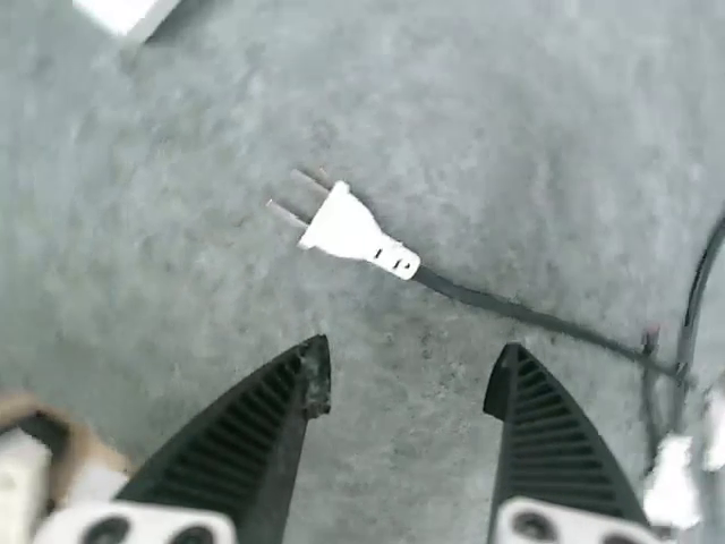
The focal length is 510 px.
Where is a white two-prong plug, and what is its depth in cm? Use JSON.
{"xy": [343, 229], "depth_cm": 17.1}
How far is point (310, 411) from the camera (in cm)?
11.6
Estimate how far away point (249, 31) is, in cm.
15.2
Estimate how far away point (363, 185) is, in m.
0.17
